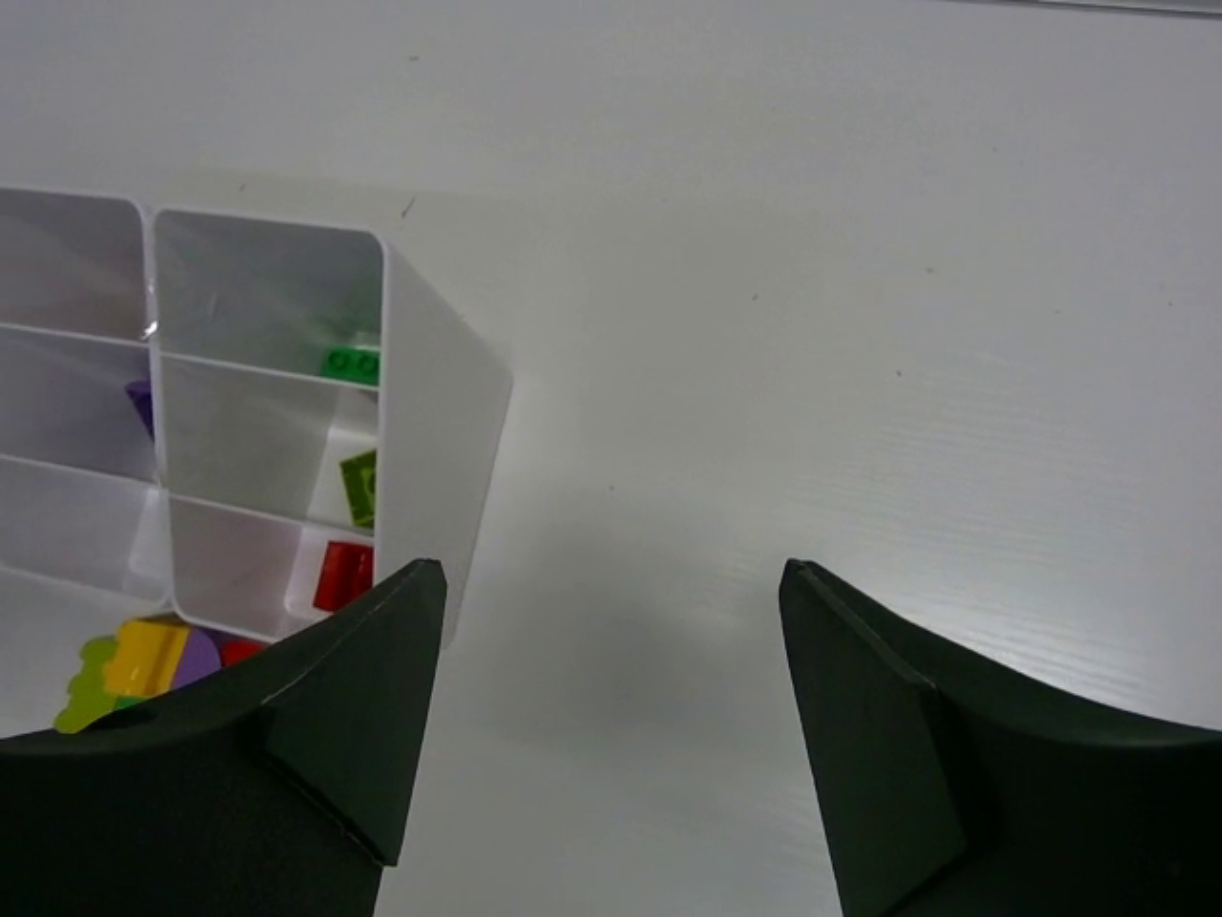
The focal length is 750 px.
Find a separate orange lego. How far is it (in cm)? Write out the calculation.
Location: (142, 667)
Opposite edges: (130, 696), (156, 621)
Span in pixels = √((156 − 130)² + (696 − 621)²) = 79 px
Physical span ≈ 3.3 cm
Distance = focal length × physical span ÷ span in pixels = 750 × 3.3 ÷ 79 = 31.3 cm
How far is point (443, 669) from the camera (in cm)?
34.4
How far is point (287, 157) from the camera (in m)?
0.418
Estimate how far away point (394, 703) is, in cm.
11.7
